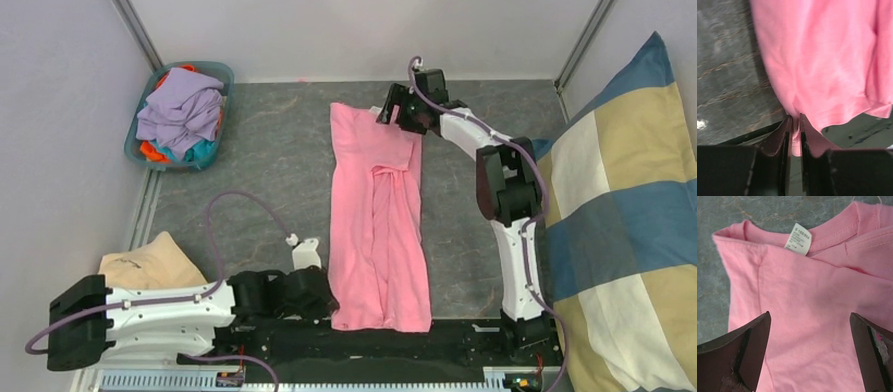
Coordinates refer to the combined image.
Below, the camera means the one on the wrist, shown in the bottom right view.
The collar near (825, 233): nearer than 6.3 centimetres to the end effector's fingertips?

no

